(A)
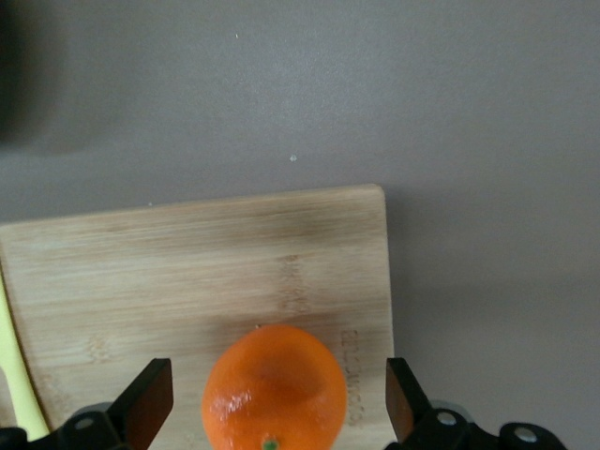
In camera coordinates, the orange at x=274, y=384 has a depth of sixteen centimetres.
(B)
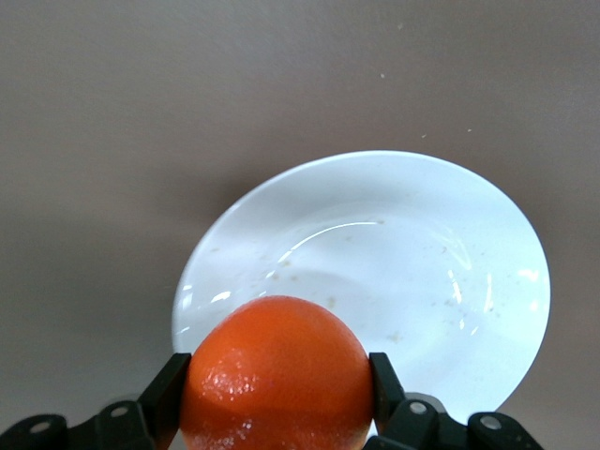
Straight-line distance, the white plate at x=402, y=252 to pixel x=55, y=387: twenty-six centimetres.
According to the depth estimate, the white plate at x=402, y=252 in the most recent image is twenty-three centimetres from the camera.
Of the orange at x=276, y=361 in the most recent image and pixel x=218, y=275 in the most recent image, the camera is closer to the orange at x=276, y=361 in the most recent image.
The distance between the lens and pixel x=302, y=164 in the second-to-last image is twenty-one centimetres.
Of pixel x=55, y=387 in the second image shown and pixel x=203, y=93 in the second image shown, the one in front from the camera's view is pixel x=203, y=93 in the second image shown.
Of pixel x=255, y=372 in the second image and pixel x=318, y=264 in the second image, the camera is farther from pixel x=318, y=264 in the second image.
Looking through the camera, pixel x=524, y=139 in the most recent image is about twenty-two centimetres away.
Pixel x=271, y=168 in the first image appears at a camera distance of twenty-one centimetres.
